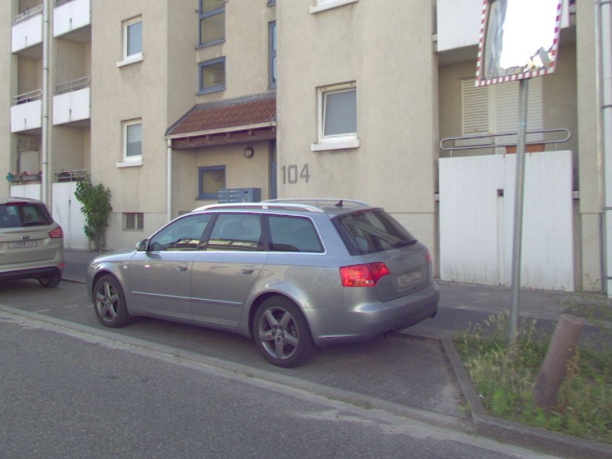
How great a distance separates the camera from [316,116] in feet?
38.4

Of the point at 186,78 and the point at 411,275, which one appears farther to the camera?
the point at 186,78

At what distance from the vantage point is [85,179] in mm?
16026

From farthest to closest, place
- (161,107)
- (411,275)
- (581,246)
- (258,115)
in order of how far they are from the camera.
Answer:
(161,107)
(258,115)
(581,246)
(411,275)

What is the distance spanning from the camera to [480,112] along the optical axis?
36.4ft

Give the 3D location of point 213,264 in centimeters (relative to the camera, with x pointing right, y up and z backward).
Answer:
(-92, -34, -575)

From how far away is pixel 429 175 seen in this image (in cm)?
1030

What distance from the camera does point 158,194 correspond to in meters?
14.7

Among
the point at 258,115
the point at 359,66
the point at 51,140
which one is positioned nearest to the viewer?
the point at 359,66

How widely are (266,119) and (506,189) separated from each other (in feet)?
17.7

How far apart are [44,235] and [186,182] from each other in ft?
20.0

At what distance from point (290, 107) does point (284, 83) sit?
55cm

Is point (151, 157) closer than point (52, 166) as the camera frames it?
Yes

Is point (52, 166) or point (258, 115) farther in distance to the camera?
point (52, 166)

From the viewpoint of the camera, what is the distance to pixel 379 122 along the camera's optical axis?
10.8 meters

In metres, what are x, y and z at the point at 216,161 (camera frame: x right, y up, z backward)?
(-2.32, 1.71, -14.80)

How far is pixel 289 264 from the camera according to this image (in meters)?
5.26

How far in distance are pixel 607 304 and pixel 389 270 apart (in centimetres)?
471

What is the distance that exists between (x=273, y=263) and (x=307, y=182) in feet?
22.0

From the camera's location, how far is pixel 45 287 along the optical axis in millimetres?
9863

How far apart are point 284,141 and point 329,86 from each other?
151 centimetres

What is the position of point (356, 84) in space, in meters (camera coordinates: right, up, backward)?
(0.96, 2.70, -11.11)

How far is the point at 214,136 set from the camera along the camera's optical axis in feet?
43.5
